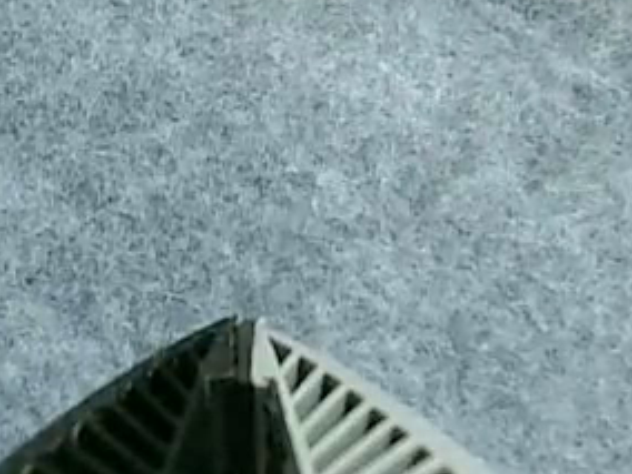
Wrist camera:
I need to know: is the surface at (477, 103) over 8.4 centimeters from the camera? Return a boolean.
True

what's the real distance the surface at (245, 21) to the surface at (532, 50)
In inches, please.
2.2 inches

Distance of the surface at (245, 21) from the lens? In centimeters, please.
18.8 centimeters

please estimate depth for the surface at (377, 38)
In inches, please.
7.5 inches

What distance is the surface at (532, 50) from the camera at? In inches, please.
7.6 inches

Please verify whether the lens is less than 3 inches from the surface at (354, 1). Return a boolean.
False

